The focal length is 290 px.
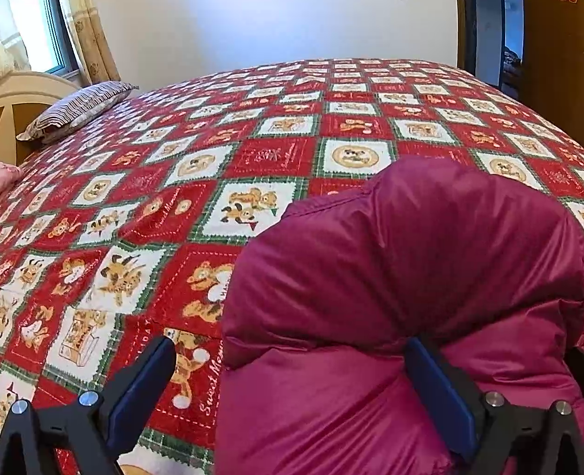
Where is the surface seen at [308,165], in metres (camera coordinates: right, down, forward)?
(0.017, -0.076, 0.297)

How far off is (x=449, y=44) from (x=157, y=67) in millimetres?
2197

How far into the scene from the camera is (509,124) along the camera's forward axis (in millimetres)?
374

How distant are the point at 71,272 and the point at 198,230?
15.3cm

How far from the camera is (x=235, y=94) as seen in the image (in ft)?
2.08

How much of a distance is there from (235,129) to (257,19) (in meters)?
1.76

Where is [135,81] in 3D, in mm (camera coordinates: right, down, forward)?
(-1178, -1211, 1704)

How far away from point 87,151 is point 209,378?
68.3 cm

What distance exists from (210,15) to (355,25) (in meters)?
1.00

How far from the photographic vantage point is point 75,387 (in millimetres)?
137

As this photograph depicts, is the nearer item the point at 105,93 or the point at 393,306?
the point at 393,306

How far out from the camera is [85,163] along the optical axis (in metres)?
0.47

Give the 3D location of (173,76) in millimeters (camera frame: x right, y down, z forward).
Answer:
(-892, -1246, 1800)

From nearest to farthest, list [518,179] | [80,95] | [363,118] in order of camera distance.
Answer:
[518,179]
[363,118]
[80,95]

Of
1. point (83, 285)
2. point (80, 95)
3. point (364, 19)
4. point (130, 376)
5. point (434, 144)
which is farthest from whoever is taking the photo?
point (364, 19)

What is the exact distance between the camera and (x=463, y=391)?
0.218 feet

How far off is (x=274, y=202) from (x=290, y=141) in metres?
0.13

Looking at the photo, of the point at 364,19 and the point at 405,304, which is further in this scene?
the point at 364,19

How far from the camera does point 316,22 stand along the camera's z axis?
1551mm

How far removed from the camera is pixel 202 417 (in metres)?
0.13

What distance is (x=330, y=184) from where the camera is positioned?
0.873ft

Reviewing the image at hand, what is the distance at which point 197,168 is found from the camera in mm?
331

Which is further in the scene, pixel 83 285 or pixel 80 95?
pixel 80 95
